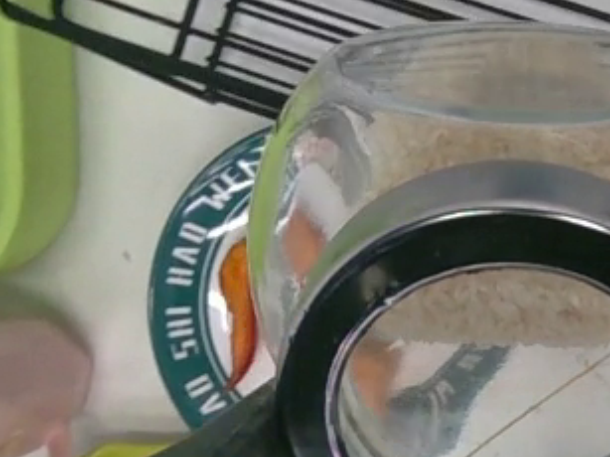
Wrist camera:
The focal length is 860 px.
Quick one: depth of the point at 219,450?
108 millimeters.
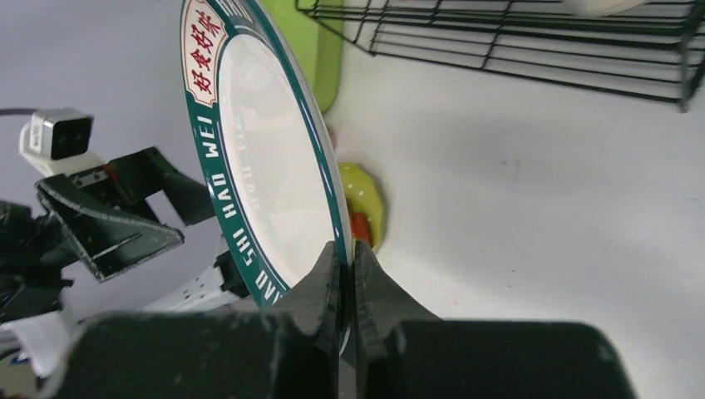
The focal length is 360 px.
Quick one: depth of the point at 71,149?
348 millimeters.
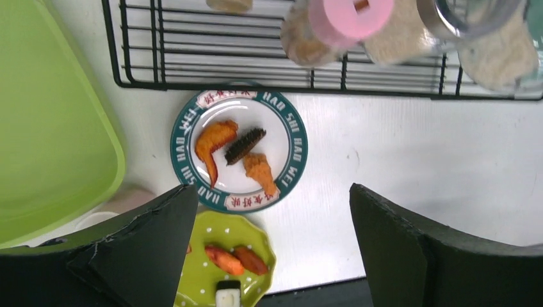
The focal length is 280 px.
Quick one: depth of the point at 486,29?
187 millimeters.
